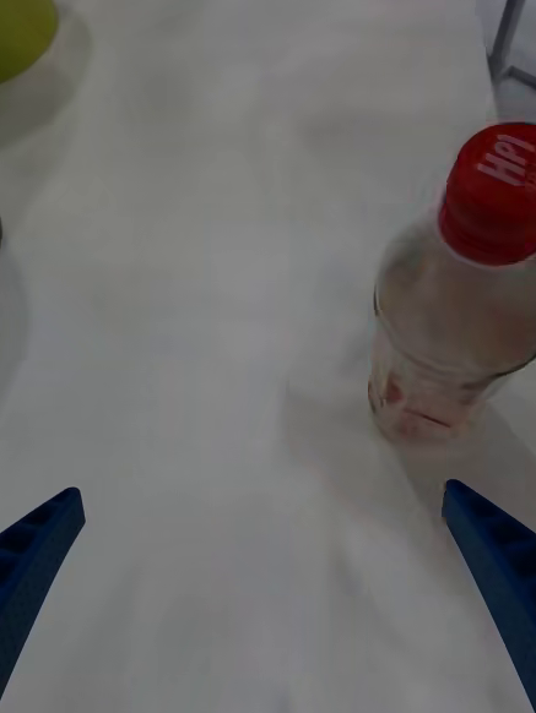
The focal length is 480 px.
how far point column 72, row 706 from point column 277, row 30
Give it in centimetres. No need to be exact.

It's about 57 centimetres.

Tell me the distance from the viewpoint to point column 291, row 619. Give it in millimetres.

The depth is 280 millimetres.

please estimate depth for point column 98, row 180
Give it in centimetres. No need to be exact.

It's about 43 centimetres away.

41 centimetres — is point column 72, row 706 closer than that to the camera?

yes

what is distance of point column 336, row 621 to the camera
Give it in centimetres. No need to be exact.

Roughly 28 centimetres from the viewpoint.

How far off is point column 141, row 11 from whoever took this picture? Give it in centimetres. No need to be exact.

Maybe 51 centimetres.

